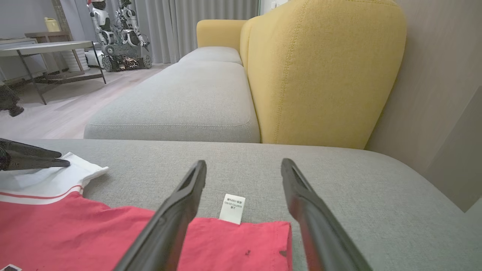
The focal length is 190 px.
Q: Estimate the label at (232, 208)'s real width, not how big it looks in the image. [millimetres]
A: 28 millimetres
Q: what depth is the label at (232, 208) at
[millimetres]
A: 232 millimetres
